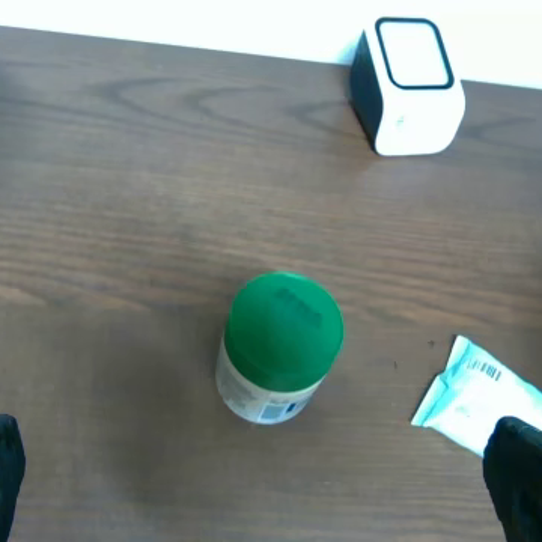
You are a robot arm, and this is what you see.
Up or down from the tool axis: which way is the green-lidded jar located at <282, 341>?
down
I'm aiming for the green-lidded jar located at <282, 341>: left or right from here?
right
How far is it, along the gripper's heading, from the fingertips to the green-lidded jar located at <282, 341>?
roughly 15.1cm
